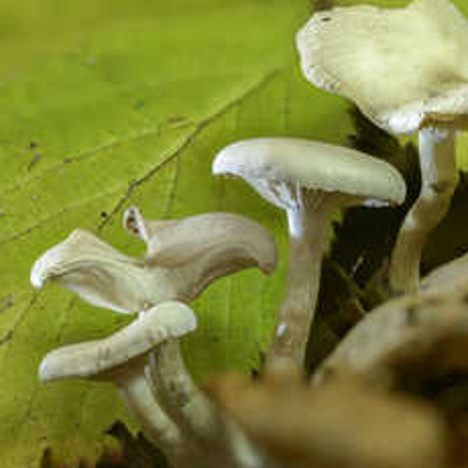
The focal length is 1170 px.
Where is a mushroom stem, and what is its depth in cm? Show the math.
Position in the image: (298, 291)
Opposite edges: (285, 373), (312, 208)
Size in pixels = sqrt((312 - 285)^2 + (373 - 208)^2) = 167 px
Real size ≈ 2.2 cm
Depth = focal length * real size / size in pixels = 1170 * 2.2 / 167 = 15.4 cm
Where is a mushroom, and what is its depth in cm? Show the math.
Position in the image: (414, 96)
Opposite edges: (385, 11), (414, 291)
Size in pixels = sqrt((414 - 385)^2 + (291 - 11)^2) = 281 px
Real size ≈ 3.6 cm
Depth = focal length * real size / size in pixels = 1170 * 3.6 / 281 = 15.0 cm
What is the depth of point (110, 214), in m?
0.158
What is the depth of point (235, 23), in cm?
18.3
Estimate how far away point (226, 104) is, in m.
0.167
